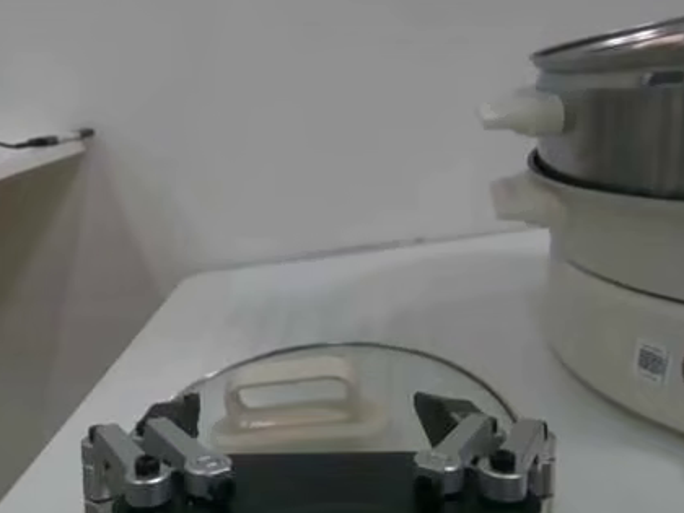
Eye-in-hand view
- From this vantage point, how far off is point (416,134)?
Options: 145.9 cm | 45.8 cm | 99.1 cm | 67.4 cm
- 67.4 cm
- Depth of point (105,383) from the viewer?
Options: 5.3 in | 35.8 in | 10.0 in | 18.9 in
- 18.9 in
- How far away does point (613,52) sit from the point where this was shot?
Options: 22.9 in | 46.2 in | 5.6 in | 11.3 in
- 11.3 in
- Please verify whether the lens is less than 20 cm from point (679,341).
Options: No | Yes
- No
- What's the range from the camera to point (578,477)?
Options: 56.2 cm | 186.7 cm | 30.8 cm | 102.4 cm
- 30.8 cm
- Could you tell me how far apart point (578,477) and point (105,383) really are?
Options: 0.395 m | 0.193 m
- 0.395 m
